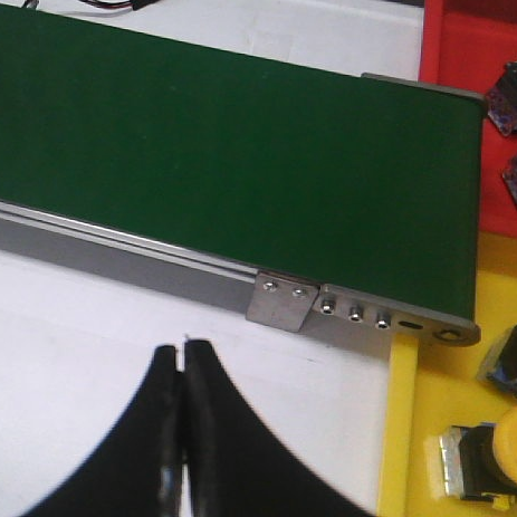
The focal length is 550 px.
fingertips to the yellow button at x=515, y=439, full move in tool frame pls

right 0.143 m, then down 0.097 m, then forward 0.098 m

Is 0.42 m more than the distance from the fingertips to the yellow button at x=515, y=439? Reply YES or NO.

YES

